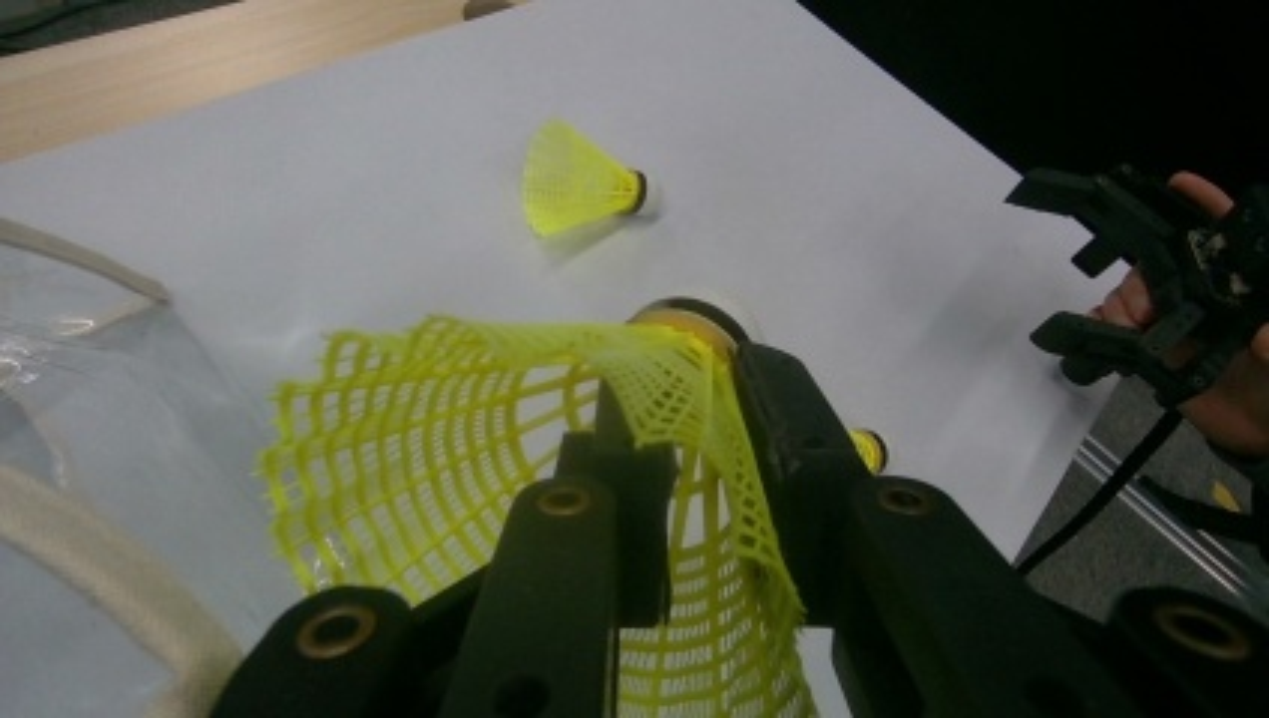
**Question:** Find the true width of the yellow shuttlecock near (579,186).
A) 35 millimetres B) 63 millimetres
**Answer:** B

